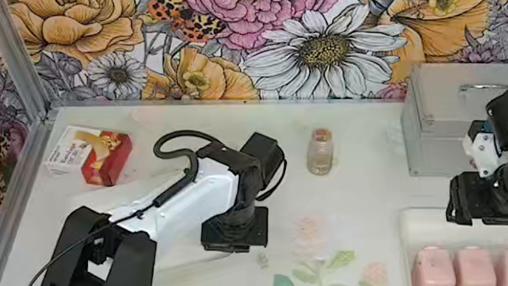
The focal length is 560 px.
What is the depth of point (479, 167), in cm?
75.6
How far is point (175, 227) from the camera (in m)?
0.595
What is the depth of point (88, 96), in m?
1.265
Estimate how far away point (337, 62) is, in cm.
119.3
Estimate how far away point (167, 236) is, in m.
0.582
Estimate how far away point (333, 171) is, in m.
1.112
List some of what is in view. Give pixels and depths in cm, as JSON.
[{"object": "small clear glass bottle", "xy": [320, 143], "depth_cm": 105.6}]
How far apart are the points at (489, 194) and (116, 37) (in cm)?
79.5
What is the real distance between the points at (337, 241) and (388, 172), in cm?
19.1
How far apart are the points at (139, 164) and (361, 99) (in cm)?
51.3
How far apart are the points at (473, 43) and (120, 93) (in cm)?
77.2
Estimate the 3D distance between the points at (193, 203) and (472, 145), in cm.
40.5
